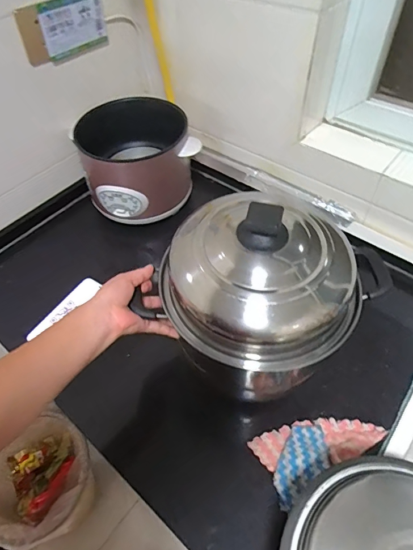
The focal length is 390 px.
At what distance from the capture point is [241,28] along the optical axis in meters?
0.799

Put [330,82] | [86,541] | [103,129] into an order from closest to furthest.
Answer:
[330,82]
[103,129]
[86,541]

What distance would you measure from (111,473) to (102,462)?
0.041 m

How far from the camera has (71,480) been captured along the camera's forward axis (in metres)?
1.071

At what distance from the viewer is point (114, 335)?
491 mm

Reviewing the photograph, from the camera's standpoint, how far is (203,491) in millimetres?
574

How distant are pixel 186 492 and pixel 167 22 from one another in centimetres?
81.2

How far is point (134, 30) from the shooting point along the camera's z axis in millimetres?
778

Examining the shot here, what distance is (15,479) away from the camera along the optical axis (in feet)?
3.520

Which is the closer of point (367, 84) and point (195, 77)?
point (367, 84)

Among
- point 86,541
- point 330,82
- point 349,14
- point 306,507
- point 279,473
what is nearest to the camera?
point 306,507

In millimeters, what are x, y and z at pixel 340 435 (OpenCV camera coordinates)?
(187, 223, 586)

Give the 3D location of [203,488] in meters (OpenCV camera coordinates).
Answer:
(-0.005, 0.294, 0.578)

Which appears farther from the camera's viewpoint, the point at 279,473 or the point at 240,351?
the point at 279,473

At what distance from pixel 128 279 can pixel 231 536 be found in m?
0.345

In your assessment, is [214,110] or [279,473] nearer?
[279,473]

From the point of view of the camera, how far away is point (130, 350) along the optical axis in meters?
0.787

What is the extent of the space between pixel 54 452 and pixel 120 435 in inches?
19.58

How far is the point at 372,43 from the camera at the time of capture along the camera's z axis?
2.059 ft

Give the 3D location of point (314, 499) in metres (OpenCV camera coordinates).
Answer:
(0.113, 0.236, 0.446)

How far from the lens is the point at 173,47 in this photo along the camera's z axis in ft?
2.537

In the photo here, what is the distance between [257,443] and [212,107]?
70.9 cm

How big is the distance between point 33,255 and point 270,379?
57.6cm
